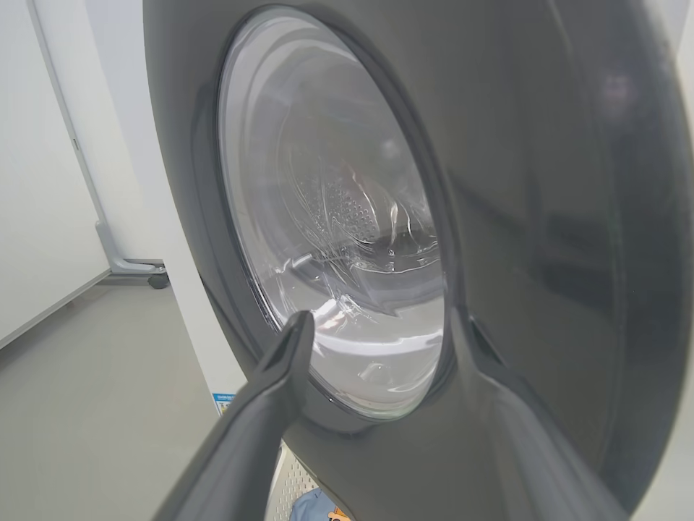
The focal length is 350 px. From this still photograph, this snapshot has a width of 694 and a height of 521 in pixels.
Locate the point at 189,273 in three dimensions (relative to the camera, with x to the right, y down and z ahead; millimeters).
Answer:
(-217, 19, 508)

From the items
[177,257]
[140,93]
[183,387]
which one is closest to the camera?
[140,93]

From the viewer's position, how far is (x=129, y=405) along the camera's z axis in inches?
30.15

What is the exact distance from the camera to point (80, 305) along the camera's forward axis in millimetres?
1163

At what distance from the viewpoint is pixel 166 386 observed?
0.811 m

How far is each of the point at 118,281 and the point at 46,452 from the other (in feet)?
2.317

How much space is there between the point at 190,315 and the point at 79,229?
2.756ft

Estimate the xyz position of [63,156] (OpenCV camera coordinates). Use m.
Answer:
(-0.818, -0.299, 1.077)

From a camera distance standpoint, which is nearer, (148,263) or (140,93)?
(140,93)

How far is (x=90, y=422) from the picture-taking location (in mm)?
726

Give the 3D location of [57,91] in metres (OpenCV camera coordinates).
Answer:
(-0.812, -0.474, 1.046)

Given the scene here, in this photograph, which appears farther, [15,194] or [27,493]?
[15,194]

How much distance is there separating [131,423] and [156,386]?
4.03 inches

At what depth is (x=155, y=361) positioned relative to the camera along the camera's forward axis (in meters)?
0.894

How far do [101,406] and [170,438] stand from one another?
0.674 feet

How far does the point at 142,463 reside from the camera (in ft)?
2.083

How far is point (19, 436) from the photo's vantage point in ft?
2.292

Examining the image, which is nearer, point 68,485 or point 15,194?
point 68,485

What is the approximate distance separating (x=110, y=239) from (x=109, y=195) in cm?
15.2

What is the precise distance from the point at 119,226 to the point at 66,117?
1.117ft

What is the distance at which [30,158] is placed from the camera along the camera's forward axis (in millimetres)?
979

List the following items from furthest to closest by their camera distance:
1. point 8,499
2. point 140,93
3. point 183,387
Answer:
point 183,387, point 8,499, point 140,93

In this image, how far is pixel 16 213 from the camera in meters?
0.945
